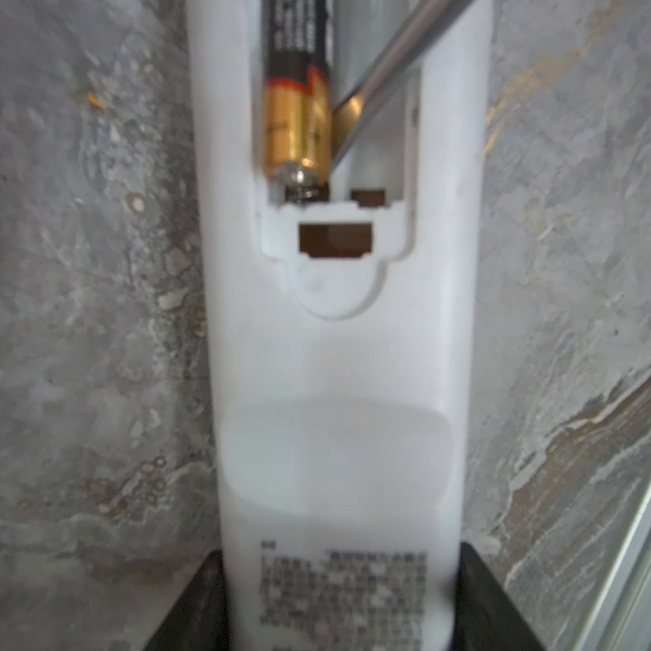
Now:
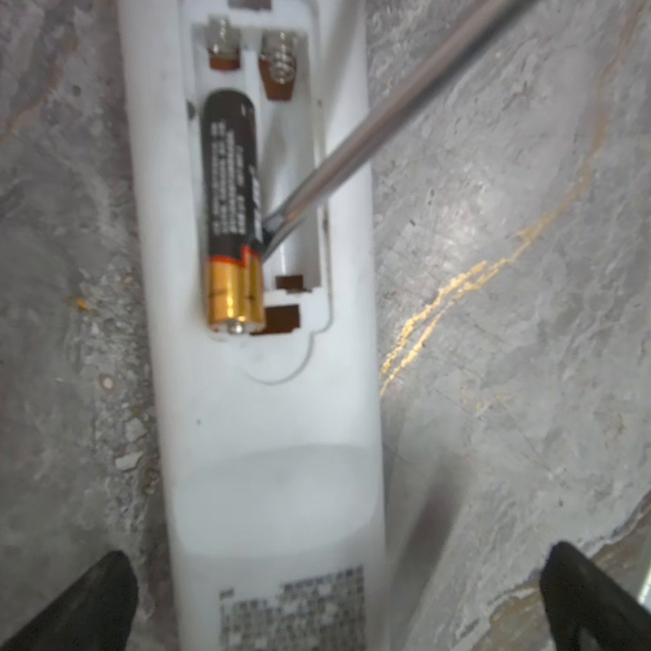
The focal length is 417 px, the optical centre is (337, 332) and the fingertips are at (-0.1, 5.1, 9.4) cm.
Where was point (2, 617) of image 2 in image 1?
[53, 480]
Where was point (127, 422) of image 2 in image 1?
[166, 252]
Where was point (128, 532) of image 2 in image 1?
[181, 380]
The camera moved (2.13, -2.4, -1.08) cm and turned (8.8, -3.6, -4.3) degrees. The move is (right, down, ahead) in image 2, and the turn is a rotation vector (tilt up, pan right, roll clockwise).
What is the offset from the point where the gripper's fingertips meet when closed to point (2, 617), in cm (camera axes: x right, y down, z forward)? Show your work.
Same point in image 1: (53, 480)
Lens distortion: small, but non-square pixels can throw off triangulation
Estimated depth ~ 9.6 cm
Right of the camera ~ -7.7 cm
Down from the camera ~ 6.1 cm
Offset = (right, down, depth) - fingertips = (-7.7, 6.1, 9.6) - (-0.1, 5.1, 9.4) = (-7.6, 1.0, 0.2) cm
Is that point where the fingertips would close? no
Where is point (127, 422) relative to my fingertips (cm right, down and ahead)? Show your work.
Same point in image 1: (166, 252)
Lens distortion: small, but non-square pixels can throw off triangulation
Estimated depth ~ 9.8 cm
Right of the camera = (x - centre x) * depth / focal length = (127 - 337) * 9.8 / 417 = -4.9 cm
Down from the camera = (y - centre y) * depth / focal length = (422 - 332) * 9.8 / 417 = 2.1 cm
Offset = (right, down, depth) - fingertips = (-4.9, 2.1, 9.8) - (-0.1, 5.1, 9.4) = (-4.8, -3.0, 0.4) cm
Is that point where the fingertips would close? no
